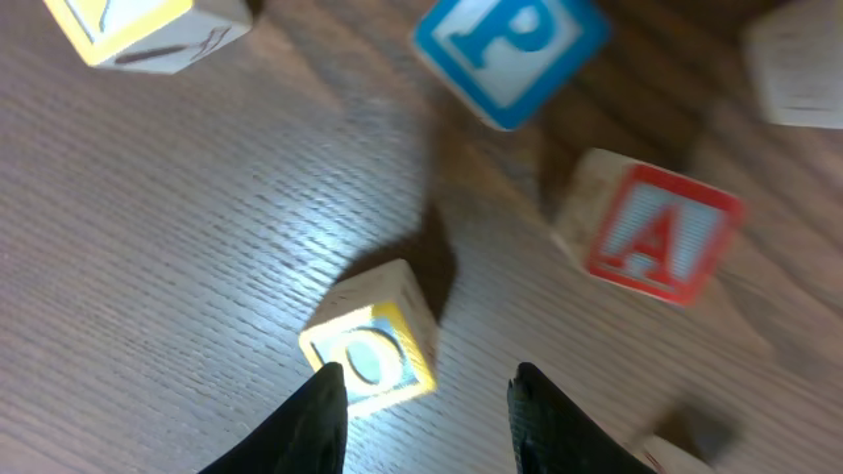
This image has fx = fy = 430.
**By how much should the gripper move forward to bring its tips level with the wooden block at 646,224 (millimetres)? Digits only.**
20

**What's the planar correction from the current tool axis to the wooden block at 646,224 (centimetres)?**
5 right, 3 up

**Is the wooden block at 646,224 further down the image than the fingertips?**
no

